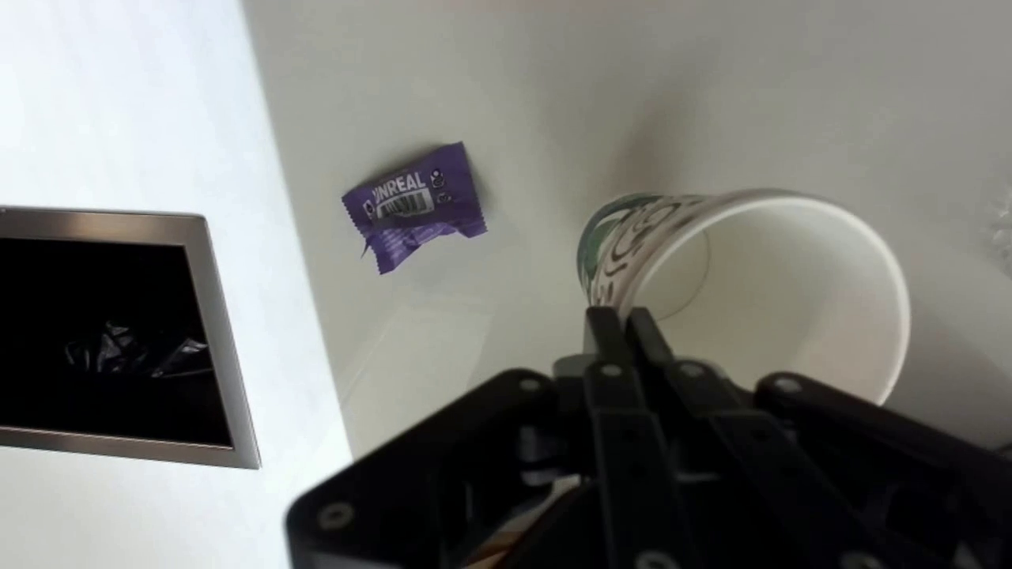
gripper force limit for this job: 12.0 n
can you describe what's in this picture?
a black gripper is at the rim of a white patterned paper cup on a pale surface, with a small purple unreal wrapper nearby and a metal-framed dark opening on the left.

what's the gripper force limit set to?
the gripper force limit is 12.0 n.

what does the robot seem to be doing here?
gripping or reaching for a paper cup

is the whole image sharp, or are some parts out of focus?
a bit soft, gripper blurry

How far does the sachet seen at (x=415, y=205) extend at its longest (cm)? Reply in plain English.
Looks like 6.9 cm.

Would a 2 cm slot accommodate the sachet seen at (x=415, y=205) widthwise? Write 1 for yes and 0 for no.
0

